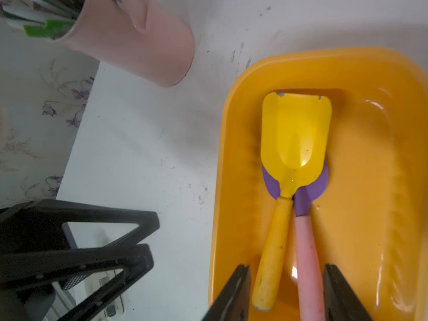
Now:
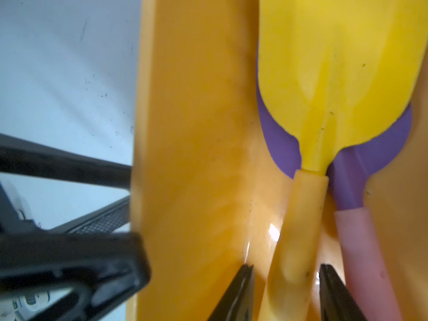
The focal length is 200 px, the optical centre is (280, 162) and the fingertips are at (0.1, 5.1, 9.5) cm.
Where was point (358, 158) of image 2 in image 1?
[307, 193]
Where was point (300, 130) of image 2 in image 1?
[280, 178]
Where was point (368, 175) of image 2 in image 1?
[311, 200]
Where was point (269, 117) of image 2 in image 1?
[266, 172]
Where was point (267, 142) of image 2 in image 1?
[265, 183]
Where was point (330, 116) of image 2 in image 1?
[293, 171]
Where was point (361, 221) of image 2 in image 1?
[304, 221]
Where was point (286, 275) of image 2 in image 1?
[272, 247]
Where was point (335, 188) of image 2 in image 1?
[295, 206]
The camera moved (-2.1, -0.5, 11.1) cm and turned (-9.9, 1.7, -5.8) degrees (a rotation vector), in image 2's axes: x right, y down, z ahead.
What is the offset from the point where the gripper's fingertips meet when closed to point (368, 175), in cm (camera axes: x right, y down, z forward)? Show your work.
Match in image 1: (311, 200)
Lens distortion: small
With the camera's turn undone = (311, 200) rotated by (9.9, -1.7, 5.8) degrees = (302, 168)
Disparity in x = 302 - 368 = -66 px
Pixels from centre = 302 - 280 = 22 px
Depth = (focal length · move right - pixels from centre · move ahead) / disparity = (200 · (-2.1) - 22 · 11.1) / (-66) = (-420 - 244.2) / (-66) = -664.2 / (-66) = 10.1 cm
Right of the camera = (x - centre x) · depth / focal length = (368 - 280) · 10.1 / 200 = 4.4 cm
Down from the camera = (y - centre y) · depth / focal length = (175 - 162) · 10.1 / 200 = 0.7 cm
From the fingertips = (right, down, depth) - fingertips = (4.4, 0.7, 10.1) - (0.1, 5.1, 9.5) = (4.3, -4.4, 0.6) cm
Between the fingers? no
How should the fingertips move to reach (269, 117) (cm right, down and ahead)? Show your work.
Match in image 1: (266, 172)
Lens distortion: small, but non-square pixels can throw off triangulation
Estimated depth ≈ 10.2 cm
Right of the camera = (x - centre x) · depth / focal length = (269 - 280) · 10.2 / 200 = -0.6 cm
Down from the camera = (y - centre y) · depth / focal length = (117 - 162) · 10.2 / 200 = -2.3 cm
From the fingertips = (right, down, depth) - fingertips = (-0.6, -2.3, 10.2) - (0.1, 5.1, 9.5) = (-0.7, -7.4, 0.7) cm
Between the fingers? no
